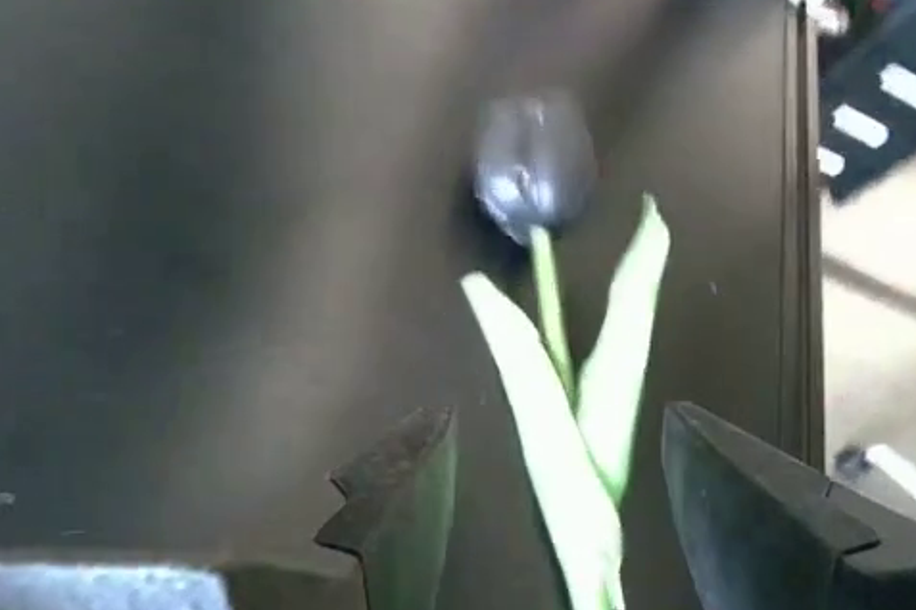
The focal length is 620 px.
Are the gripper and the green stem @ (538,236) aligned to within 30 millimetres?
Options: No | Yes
Yes

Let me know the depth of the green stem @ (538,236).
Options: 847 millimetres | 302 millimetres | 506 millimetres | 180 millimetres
180 millimetres

